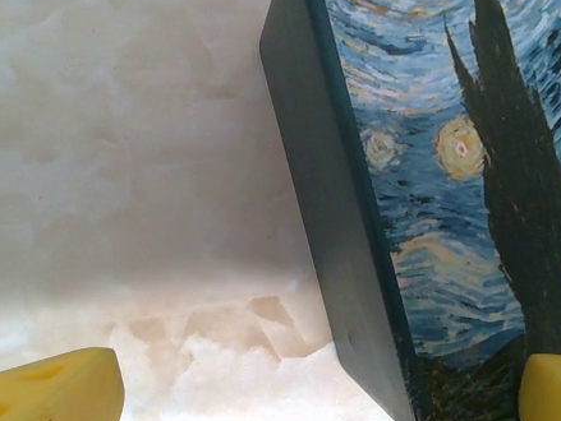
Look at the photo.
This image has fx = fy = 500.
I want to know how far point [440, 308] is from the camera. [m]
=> around 0.087 m
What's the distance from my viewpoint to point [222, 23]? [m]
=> around 0.160 m
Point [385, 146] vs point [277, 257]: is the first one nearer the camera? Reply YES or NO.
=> YES
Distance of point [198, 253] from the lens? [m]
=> around 0.157 m
